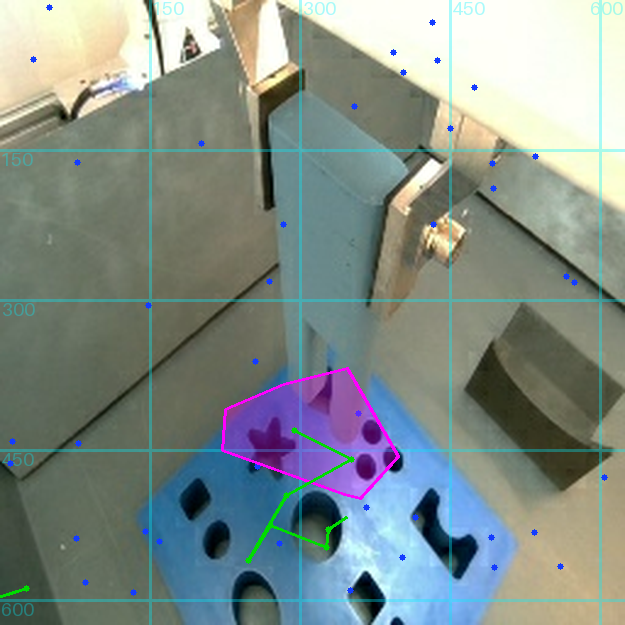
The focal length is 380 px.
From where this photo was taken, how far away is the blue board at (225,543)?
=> About 34.2 centimetres
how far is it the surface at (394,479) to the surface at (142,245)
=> About 31.8 centimetres
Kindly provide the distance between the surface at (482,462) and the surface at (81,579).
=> About 40.0 centimetres
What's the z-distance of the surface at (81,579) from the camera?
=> About 34.2 centimetres
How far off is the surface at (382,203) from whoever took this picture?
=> About 12.0 centimetres
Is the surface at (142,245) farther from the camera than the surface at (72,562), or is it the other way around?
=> The surface at (142,245)
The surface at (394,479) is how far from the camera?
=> About 34.3 centimetres
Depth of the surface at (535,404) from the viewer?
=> About 37.3 centimetres
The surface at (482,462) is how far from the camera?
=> About 40.3 centimetres
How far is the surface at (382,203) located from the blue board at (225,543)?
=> About 30.1 centimetres
